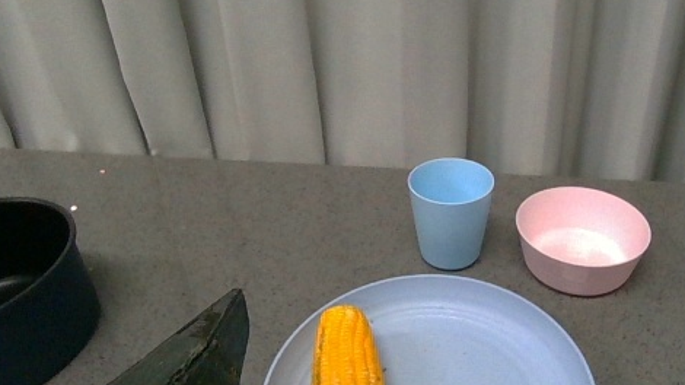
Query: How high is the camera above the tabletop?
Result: 0.356 metres
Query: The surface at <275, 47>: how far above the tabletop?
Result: 0.152 metres
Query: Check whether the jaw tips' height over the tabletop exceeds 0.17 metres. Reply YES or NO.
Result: YES
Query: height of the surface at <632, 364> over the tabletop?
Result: 0.000 metres
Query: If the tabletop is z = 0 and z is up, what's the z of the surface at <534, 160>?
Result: 0.016 metres
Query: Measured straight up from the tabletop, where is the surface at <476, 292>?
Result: 0.025 metres
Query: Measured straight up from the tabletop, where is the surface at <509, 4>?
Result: 0.197 metres
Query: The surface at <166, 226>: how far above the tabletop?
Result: 0.000 metres
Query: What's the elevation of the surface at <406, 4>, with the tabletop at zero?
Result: 0.203 metres
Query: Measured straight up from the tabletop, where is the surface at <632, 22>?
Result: 0.179 metres
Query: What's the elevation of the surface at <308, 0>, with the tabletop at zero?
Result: 0.198 metres
